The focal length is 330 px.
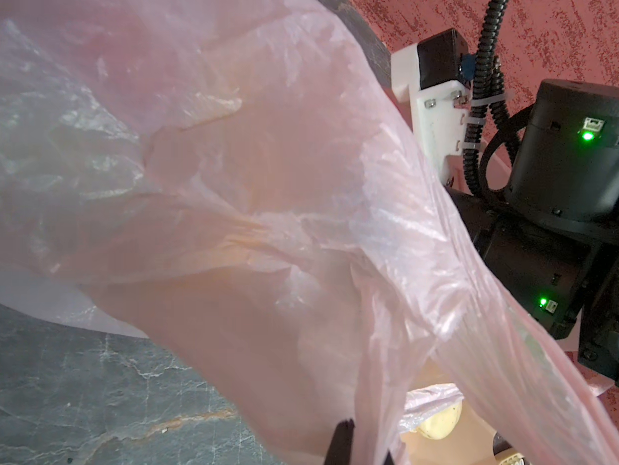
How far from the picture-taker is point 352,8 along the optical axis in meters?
0.502

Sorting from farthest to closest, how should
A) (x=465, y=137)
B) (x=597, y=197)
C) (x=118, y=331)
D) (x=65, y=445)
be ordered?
(x=118, y=331), (x=65, y=445), (x=465, y=137), (x=597, y=197)

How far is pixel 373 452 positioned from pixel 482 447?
39.0 centimetres

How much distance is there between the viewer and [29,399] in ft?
0.617

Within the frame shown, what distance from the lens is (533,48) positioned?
51.0 centimetres

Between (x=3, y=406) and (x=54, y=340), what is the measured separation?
0.106 ft

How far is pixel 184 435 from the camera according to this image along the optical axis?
0.223 metres

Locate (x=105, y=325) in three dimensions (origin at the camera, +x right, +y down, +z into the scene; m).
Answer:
(-0.117, 0.052, 0.215)

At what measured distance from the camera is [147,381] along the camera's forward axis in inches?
8.65

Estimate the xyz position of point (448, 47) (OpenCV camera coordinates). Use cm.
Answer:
(7.6, -9.4, 17.8)

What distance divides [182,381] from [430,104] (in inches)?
8.81

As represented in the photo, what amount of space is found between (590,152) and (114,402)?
27.1cm

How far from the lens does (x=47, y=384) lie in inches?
7.62

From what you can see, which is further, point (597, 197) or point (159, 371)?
point (159, 371)

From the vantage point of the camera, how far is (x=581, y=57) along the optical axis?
0.498 meters

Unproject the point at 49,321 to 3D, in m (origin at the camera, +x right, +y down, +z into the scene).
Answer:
(-0.137, 0.045, 0.201)

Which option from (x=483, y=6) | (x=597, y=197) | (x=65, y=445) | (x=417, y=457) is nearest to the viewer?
(x=597, y=197)

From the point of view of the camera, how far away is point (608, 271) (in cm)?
13.9

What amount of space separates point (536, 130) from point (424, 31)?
0.484 metres

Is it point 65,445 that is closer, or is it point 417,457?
point 65,445

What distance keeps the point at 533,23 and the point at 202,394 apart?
62.5 cm

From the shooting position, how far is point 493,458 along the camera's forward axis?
0.348 meters

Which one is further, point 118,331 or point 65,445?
point 118,331
